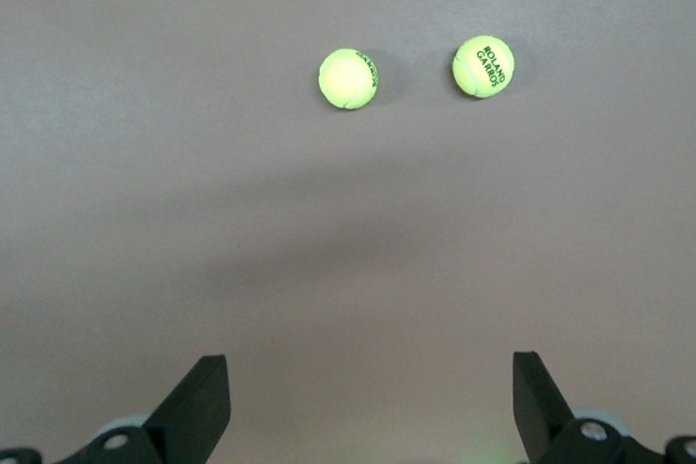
Suppose an object were set at the exact midpoint of the printed ball at (485,65) and the plain ball at (349,79). Would it show up right of the printed ball at (485,65) in the image?
Answer:
No.
If the plain ball at (349,79) were nudged slightly to the right in the image, would the gap between it and the printed ball at (485,65) in the photo shrink?
Answer:
Yes.
